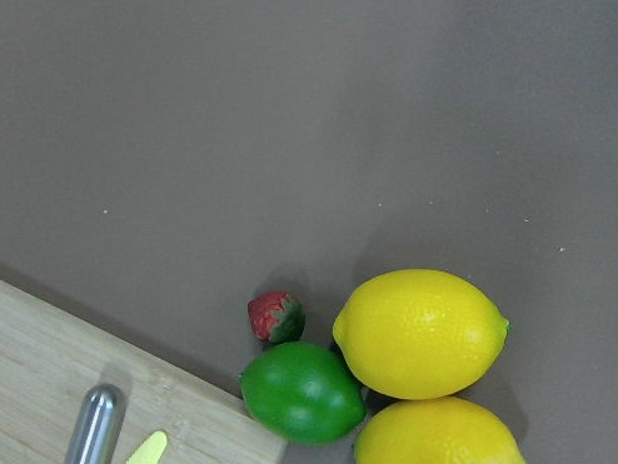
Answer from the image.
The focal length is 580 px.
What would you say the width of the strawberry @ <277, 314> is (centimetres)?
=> 3.3 cm.
